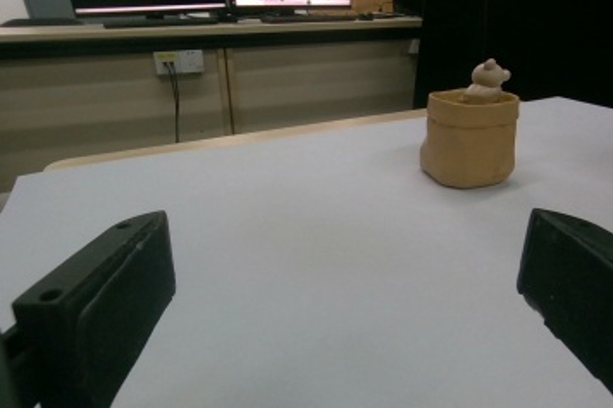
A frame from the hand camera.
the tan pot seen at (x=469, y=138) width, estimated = 0.076 meters
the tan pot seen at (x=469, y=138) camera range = 0.318 meters
